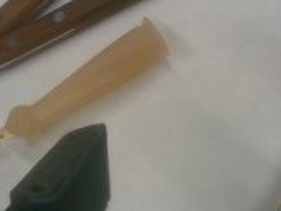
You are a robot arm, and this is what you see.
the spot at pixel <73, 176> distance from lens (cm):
7.7
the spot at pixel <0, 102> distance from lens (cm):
19.5
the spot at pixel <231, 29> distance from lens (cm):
18.1
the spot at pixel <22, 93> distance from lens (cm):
19.4
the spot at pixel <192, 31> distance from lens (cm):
18.6
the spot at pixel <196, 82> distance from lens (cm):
17.5
